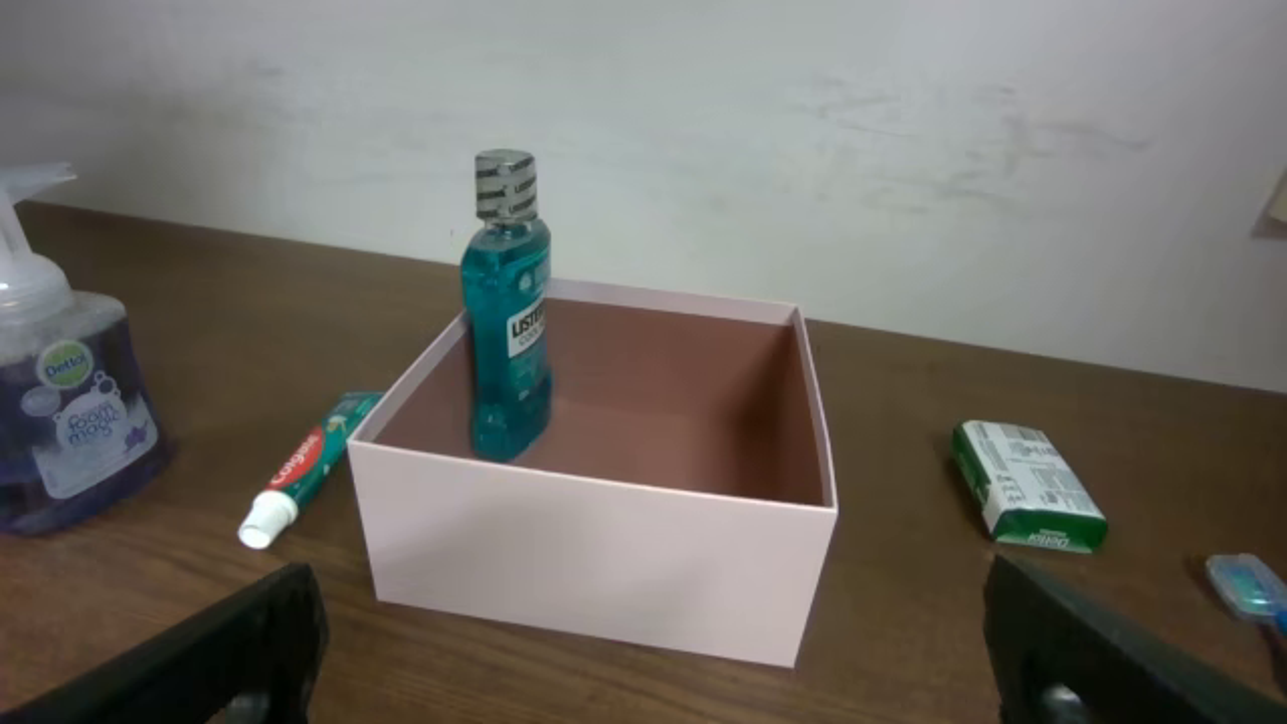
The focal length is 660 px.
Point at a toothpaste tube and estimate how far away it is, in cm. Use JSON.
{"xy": [292, 489], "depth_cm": 33.8}
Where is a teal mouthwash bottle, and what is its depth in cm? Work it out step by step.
Position in the image: (507, 254)
Endpoints: (465, 304), (543, 304)
Size in the image = 543 - 465 = 78 px
True size ≈ 4.2 cm
Depth = focal length · true size / size in the image = 660 · 4.2 / 78 = 35.5 cm
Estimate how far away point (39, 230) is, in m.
0.688
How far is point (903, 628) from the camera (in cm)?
30.7
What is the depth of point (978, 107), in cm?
50.6
